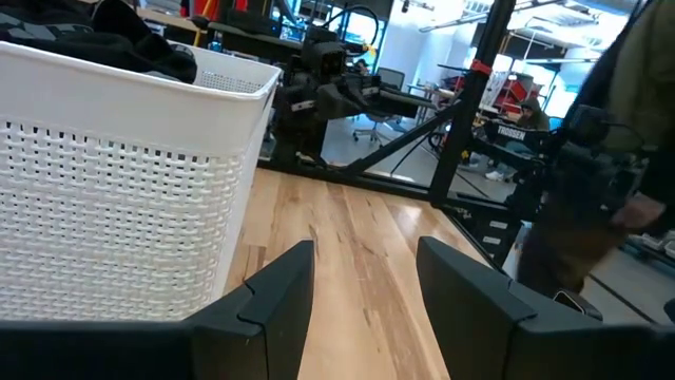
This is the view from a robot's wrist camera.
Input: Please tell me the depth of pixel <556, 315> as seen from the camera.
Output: 5.9 cm.
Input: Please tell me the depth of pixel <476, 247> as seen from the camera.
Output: 62.2 cm.
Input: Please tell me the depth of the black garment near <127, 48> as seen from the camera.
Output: 25.7 cm.
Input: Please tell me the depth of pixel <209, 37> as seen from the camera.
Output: 119.1 cm.
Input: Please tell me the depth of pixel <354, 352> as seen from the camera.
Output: 30.9 cm.
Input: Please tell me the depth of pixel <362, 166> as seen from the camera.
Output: 81.6 cm.
